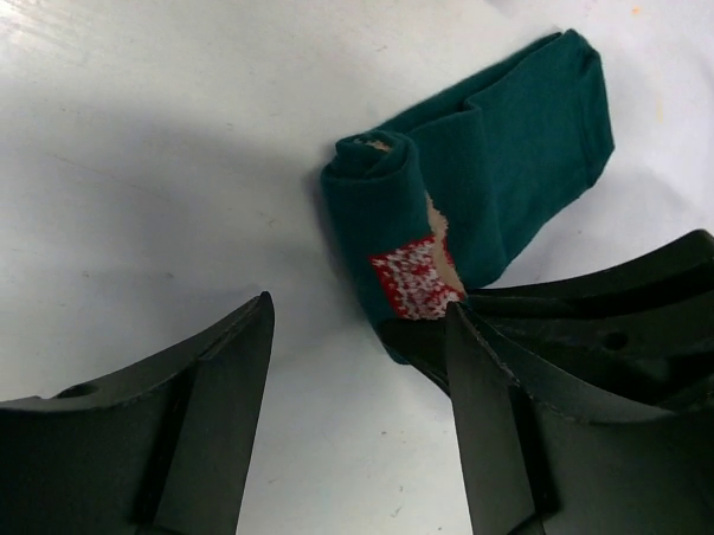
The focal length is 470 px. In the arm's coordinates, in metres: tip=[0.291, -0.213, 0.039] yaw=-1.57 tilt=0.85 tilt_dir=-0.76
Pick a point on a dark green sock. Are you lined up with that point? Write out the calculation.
Dark green sock: at (521, 155)
Where the gripper would land if lowered vertically: (311, 281)
Error right in the image ~ 0.108 m
Error up in the image ~ 0.041 m
Image right, in the arm's axes = (cos(yaw), sin(yaw)) = (cos(-1.57), sin(-1.57)) = (0.001, -1.000)
Image up, in the arm's axes = (-sin(yaw), cos(yaw)) = (1.000, 0.001)
Move = error right * image right + error up * image up = 0.108 * (0.001, -1.000) + 0.041 * (1.000, 0.001) = (0.041, -0.108) m
Target = tip + move = (0.291, -0.213) + (0.041, -0.108) = (0.332, -0.321) m
Distance to move = sqrt(0.041**2 + (-0.108)**2) = 0.116 m
Lined up (within 0.02 m)? 0.116 >= 0.02, so no
